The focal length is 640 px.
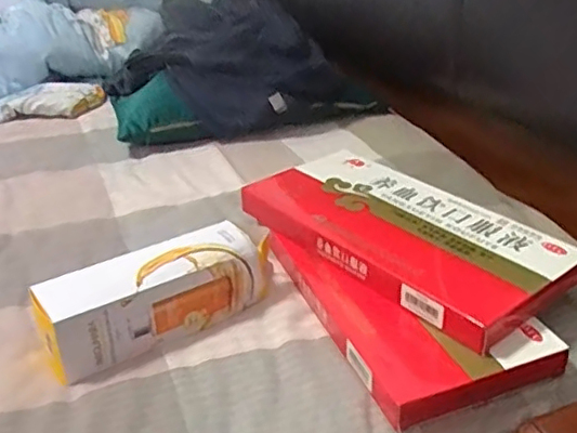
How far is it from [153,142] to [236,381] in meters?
0.511

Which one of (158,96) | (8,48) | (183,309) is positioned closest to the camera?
(183,309)

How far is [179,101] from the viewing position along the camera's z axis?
3.165 feet

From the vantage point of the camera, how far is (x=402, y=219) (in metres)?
0.649

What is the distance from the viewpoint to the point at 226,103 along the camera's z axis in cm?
96.2

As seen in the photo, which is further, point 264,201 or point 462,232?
point 264,201

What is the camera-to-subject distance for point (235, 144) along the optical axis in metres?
0.981

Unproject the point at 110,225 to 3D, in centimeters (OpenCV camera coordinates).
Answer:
(-20.9, 1.1, 76.6)

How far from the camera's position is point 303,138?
0.993m

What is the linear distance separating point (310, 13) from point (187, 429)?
830mm

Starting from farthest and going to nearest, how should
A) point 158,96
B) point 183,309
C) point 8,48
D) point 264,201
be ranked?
point 8,48 > point 158,96 > point 264,201 > point 183,309

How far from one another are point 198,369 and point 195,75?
1.918 ft

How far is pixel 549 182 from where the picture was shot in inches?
36.81

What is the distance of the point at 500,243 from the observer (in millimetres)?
601

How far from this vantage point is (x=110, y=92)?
1048 mm

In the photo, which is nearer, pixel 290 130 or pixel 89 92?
pixel 290 130

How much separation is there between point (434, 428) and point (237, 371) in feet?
0.540

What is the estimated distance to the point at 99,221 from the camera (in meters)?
0.773

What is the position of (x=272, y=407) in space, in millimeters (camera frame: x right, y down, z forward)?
(-13, 148, 501)

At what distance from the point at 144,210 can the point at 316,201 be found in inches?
8.97

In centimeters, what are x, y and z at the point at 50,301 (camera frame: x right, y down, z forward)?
(-19.9, 7.1, 54.6)

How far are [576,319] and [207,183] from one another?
0.467m

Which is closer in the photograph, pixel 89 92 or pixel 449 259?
pixel 449 259
